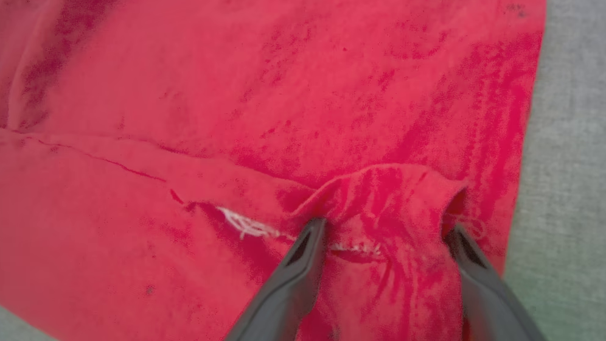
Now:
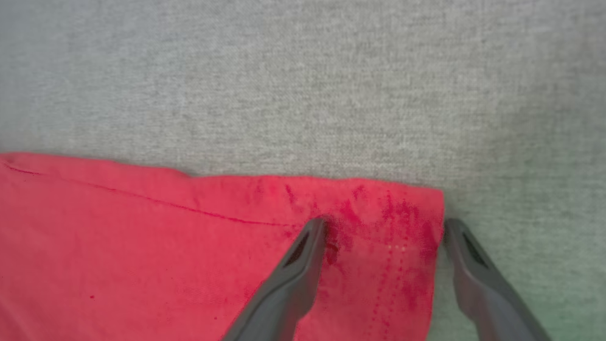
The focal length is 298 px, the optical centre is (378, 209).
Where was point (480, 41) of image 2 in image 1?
out of view
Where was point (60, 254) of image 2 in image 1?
[192, 73]
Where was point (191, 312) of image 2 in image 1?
[338, 121]
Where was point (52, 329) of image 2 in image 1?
[145, 140]
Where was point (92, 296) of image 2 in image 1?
[218, 107]
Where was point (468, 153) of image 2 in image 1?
out of view
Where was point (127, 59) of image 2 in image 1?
out of view
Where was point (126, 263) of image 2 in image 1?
[273, 80]
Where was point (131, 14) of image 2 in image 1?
out of view
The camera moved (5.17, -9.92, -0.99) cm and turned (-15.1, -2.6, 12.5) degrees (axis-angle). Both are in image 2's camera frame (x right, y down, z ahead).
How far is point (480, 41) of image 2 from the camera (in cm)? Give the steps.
Match in image 1: out of view, so can't triangulate
Depth ~ 9.3 cm
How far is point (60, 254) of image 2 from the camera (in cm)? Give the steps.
Match in image 1: (192, 73)
Lens distortion: too large to triangulate
Depth ~ 13.2 cm
